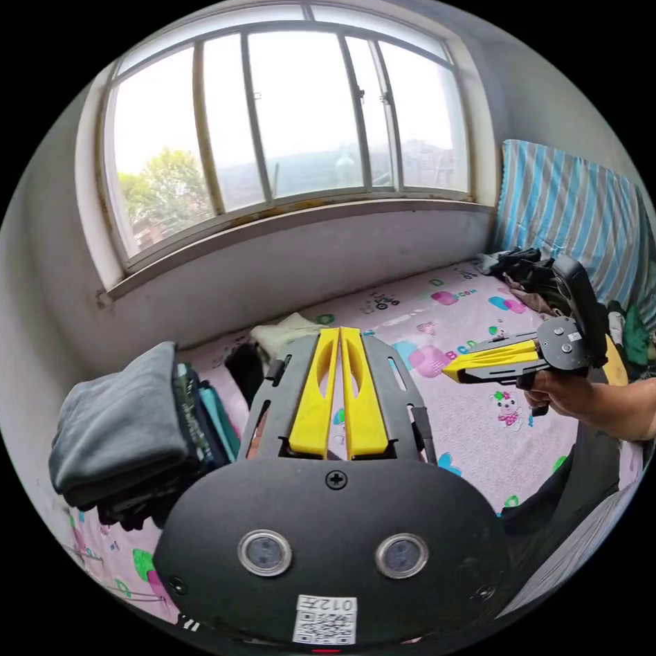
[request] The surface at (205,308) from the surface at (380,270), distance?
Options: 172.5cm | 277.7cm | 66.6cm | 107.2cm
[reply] 107.2cm
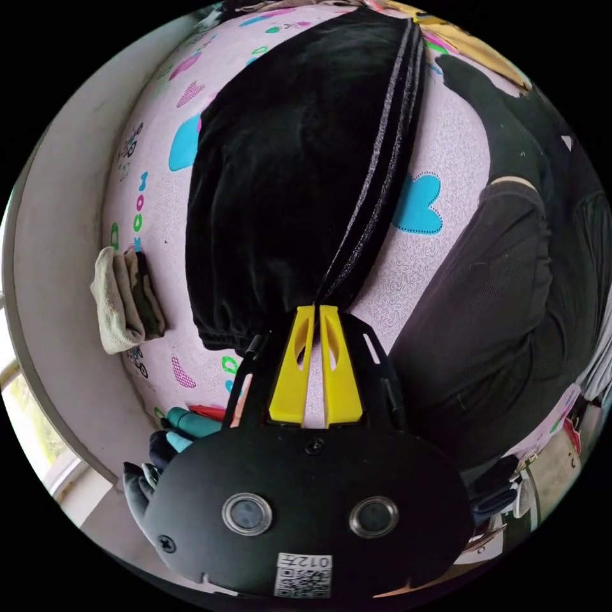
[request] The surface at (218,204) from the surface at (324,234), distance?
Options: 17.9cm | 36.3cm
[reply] 17.9cm
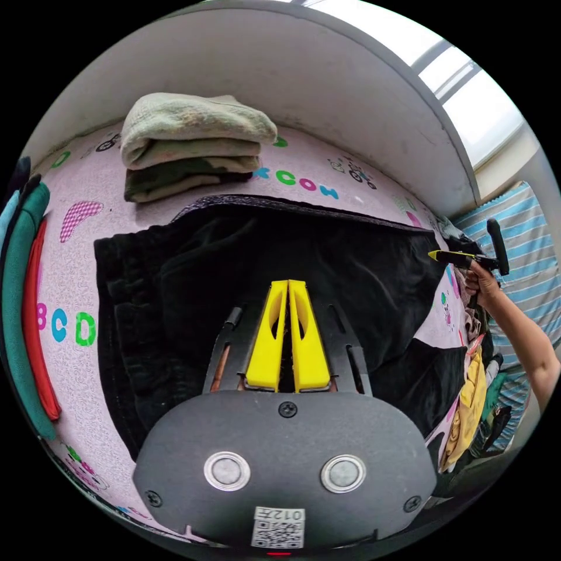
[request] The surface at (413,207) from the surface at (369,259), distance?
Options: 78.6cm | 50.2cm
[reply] 78.6cm
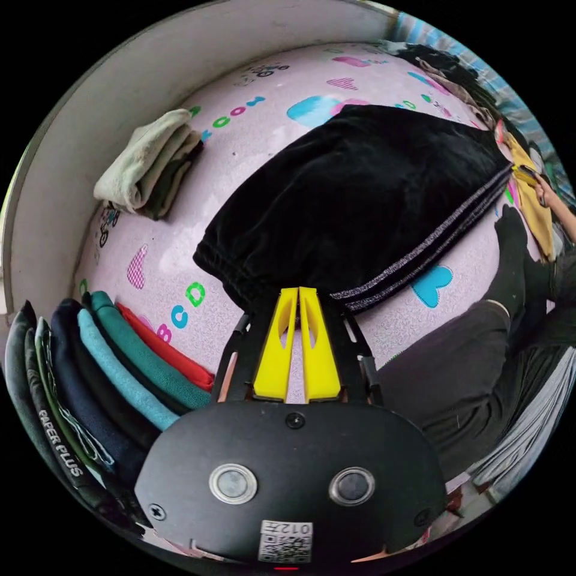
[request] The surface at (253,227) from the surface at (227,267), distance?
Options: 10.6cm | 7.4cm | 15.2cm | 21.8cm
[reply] 7.4cm
